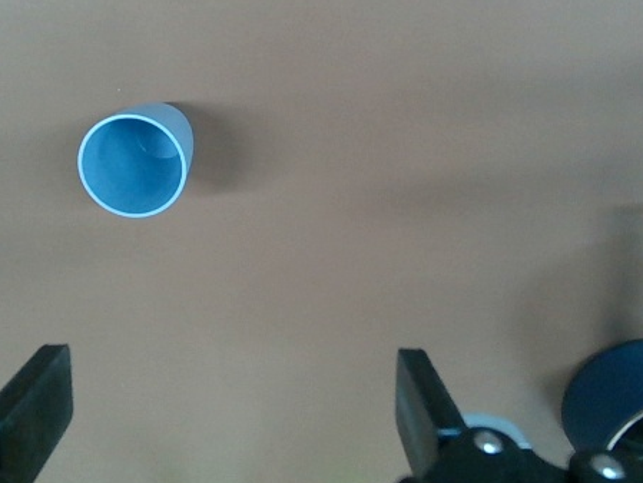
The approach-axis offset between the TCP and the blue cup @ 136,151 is 34 centimeters.
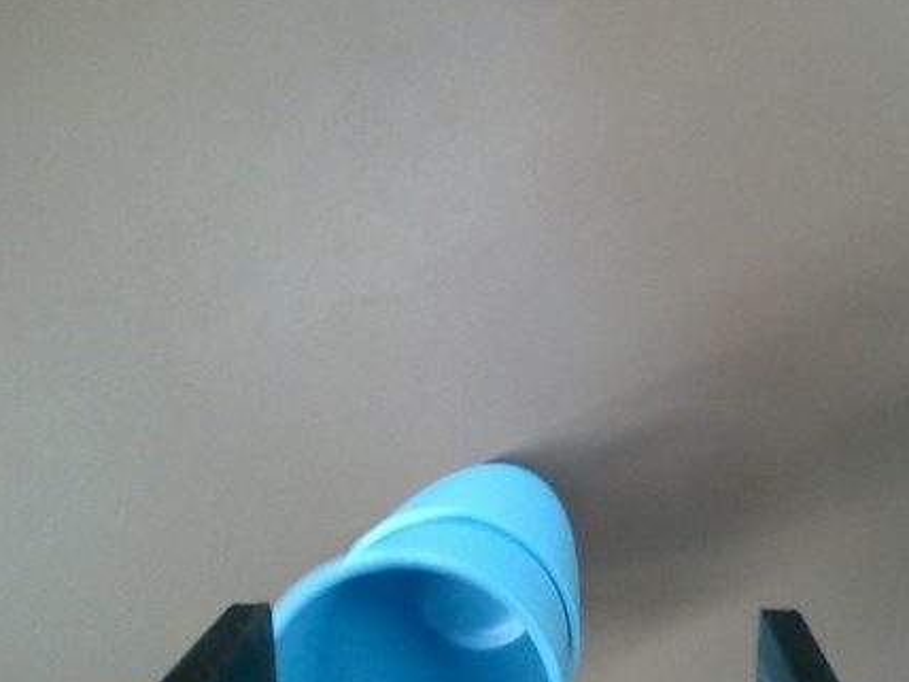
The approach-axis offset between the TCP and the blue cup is 13 centimeters.
